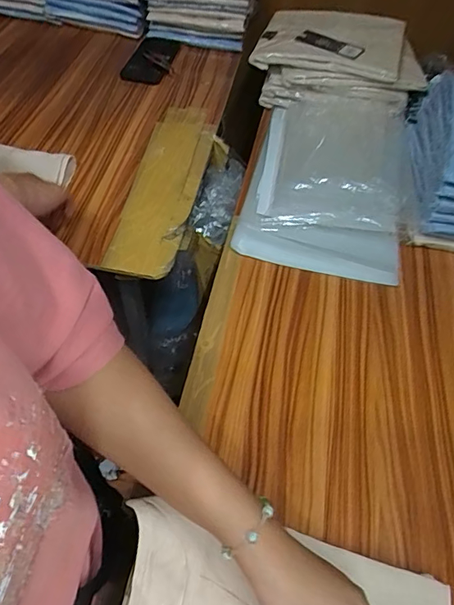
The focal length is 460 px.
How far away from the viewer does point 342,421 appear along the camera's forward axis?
0.495 metres

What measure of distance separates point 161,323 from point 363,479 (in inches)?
17.23

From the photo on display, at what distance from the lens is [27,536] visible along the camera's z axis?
208 millimetres

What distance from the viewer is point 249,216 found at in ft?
2.199

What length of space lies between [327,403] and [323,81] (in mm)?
592

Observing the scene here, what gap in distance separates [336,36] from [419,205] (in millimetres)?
393

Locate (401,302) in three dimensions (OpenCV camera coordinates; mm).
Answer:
(230, -1, 603)

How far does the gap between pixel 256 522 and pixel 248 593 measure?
99mm

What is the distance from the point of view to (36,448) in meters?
0.210

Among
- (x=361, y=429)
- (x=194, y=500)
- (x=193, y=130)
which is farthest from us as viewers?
(x=193, y=130)

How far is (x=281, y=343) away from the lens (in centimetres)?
56.0

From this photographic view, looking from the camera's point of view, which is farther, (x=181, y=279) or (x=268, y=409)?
(x=181, y=279)

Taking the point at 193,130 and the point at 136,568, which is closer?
the point at 136,568

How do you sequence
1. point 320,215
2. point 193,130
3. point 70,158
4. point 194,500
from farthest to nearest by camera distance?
1. point 193,130
2. point 70,158
3. point 320,215
4. point 194,500

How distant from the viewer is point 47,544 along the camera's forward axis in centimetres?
27.6

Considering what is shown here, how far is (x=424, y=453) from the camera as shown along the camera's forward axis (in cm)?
48.0

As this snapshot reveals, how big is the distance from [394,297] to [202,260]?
0.290 meters

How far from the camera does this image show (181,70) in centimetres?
94.8

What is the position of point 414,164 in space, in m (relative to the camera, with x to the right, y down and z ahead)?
(0.290, -0.214, 0.706)

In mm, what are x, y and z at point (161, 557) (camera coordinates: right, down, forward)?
(-55, 214, 388)

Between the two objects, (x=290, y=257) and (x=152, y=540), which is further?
(x=290, y=257)

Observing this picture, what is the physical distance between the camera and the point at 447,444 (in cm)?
48.9

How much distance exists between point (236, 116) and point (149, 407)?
802 mm
